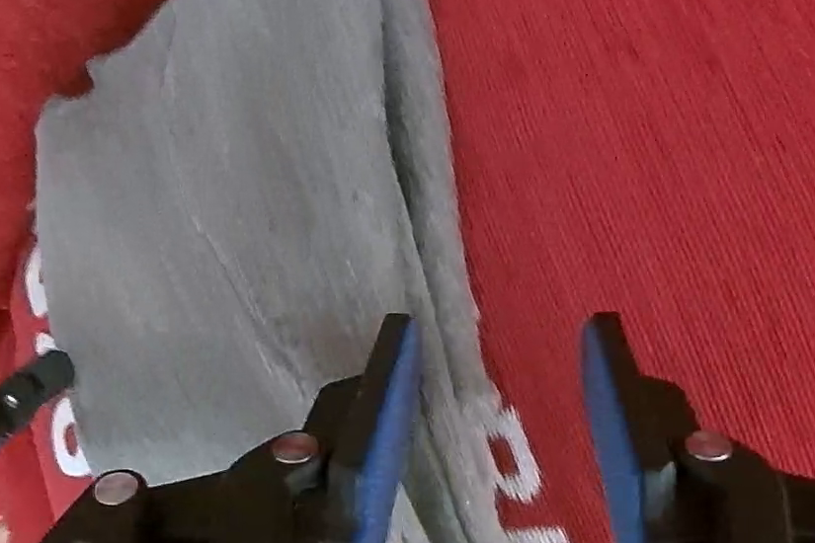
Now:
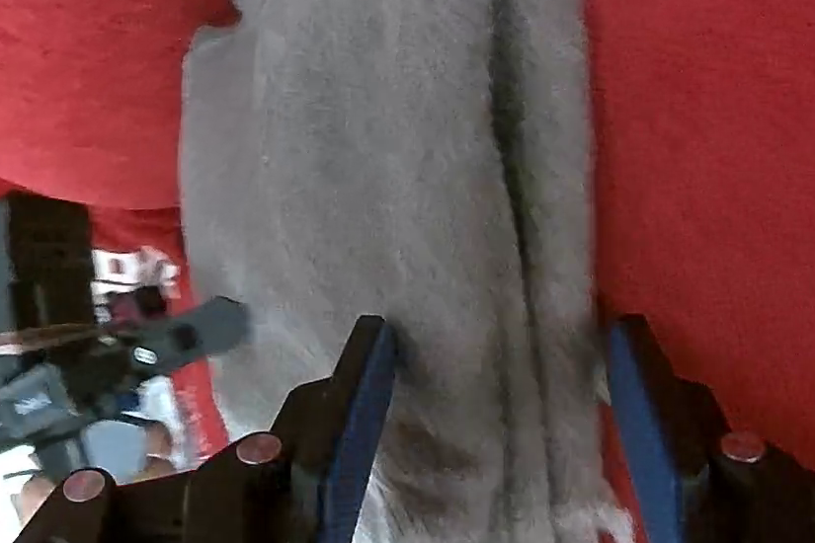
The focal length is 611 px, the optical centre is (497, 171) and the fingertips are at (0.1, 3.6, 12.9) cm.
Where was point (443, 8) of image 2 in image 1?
[358, 33]
